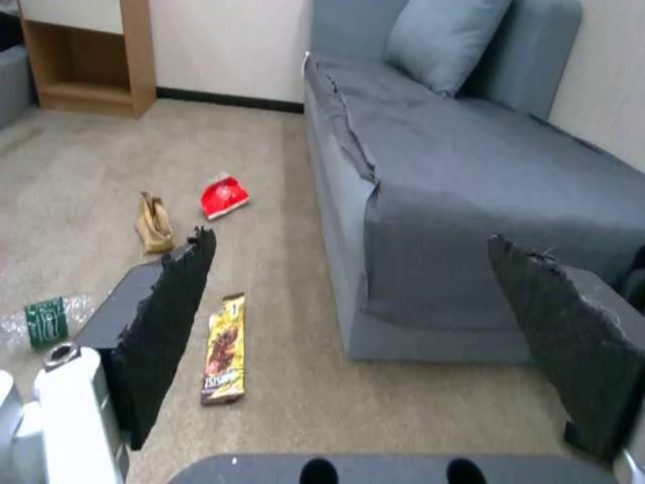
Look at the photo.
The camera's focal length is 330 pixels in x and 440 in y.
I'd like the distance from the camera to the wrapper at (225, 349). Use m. 0.657m
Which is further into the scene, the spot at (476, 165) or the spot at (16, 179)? the spot at (16, 179)
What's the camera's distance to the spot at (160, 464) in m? 0.502m
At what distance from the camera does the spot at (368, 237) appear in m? 0.514m
